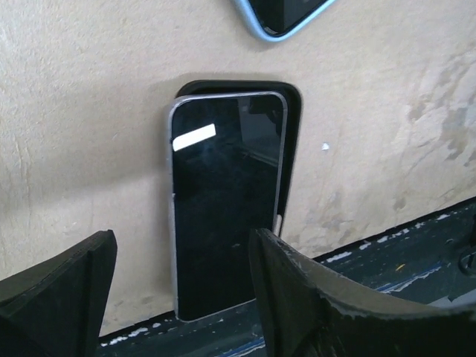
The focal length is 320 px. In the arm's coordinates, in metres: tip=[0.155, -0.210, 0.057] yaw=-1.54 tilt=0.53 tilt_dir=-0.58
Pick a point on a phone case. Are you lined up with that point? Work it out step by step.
Phone case: at (273, 39)
Spot straight below the gripper: (166, 204)
Error right in the picture ≈ 0.059 m
Error up in the picture ≈ 0.085 m
Picture right, in the arm's axes = (cos(yaw), sin(yaw)) = (cos(-1.54), sin(-1.54)) = (0.031, -1.000)
Picture up, in the arm's axes = (-sin(yaw), cos(yaw)) = (1.000, 0.031)
Move = error right * picture right + error up * picture up = 0.059 * (0.031, -1.000) + 0.085 * (1.000, 0.031) = (0.087, -0.056) m
New position = tip + move = (0.155, -0.210) + (0.087, -0.056) = (0.242, -0.266) m
Distance to move = sqrt(0.087^2 + (-0.056)^2) = 0.103 m
Lined up (within 0.02 m)? 0.103 >= 0.02, so no
